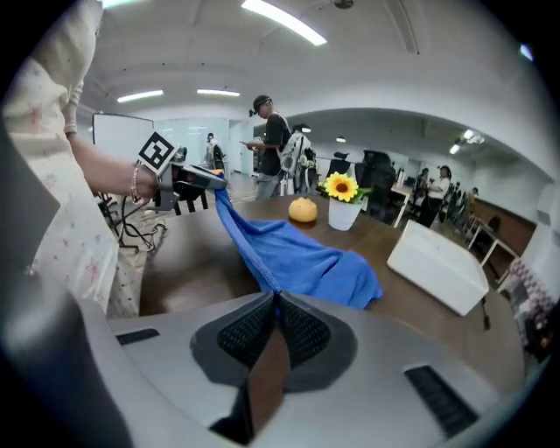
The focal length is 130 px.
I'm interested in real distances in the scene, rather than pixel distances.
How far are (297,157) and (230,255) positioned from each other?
1.291 metres

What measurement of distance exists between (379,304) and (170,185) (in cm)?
44.6

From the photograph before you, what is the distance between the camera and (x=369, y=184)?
1250 mm

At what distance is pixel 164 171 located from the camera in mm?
188

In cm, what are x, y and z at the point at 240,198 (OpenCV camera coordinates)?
(-91.3, -68.4, 294.8)

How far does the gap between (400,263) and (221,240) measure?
17.67 inches

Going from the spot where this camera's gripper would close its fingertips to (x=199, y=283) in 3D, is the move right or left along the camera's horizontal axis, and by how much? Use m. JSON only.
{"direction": "left", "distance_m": 0.140}

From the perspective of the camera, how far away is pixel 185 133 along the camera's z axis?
3.137 m

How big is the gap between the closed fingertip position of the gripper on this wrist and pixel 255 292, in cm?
12.3

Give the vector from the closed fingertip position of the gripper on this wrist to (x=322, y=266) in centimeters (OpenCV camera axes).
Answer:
(8.9, 2.1, 13.5)

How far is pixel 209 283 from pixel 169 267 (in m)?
0.114

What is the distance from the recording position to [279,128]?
1083 millimetres

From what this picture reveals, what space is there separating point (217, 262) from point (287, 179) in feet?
4.223

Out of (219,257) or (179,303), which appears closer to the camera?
(179,303)

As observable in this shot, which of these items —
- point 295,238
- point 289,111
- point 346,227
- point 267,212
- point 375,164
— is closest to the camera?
point 295,238

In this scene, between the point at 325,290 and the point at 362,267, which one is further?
the point at 362,267

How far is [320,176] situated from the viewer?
2832 millimetres

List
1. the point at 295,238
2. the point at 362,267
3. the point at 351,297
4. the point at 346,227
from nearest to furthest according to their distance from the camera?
the point at 351,297 < the point at 362,267 < the point at 295,238 < the point at 346,227

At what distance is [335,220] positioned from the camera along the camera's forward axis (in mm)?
409

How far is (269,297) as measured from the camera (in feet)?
0.320

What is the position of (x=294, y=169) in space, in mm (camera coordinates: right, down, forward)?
(156, -618, 1324)

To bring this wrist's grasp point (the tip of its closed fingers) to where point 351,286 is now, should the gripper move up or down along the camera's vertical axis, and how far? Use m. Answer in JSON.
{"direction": "down", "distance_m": 0.041}

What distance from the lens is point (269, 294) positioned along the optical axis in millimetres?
101

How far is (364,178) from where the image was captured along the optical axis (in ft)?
4.227

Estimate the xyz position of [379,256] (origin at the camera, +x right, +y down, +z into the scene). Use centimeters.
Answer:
(27.1, 7.9, 30.6)

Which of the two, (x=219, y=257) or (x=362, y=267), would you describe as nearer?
(x=362, y=267)

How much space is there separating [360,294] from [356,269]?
0.048 metres
